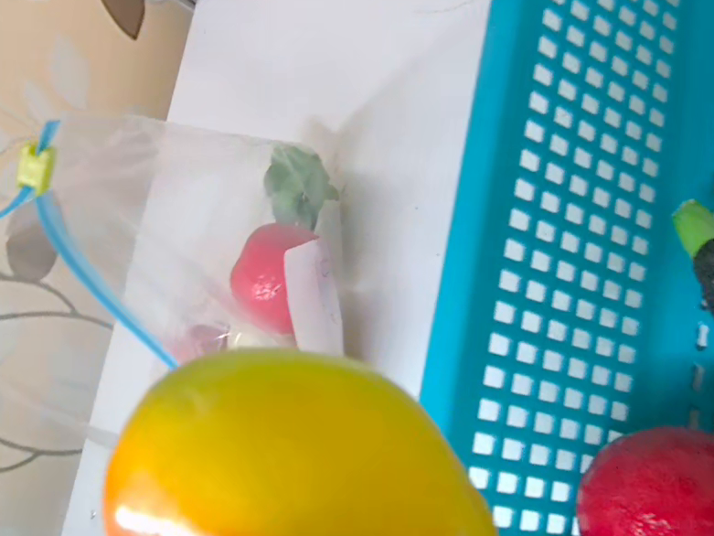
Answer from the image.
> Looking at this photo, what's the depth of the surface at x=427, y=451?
79 millimetres
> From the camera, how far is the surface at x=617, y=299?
251 millimetres
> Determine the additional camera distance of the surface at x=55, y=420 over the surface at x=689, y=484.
468 millimetres
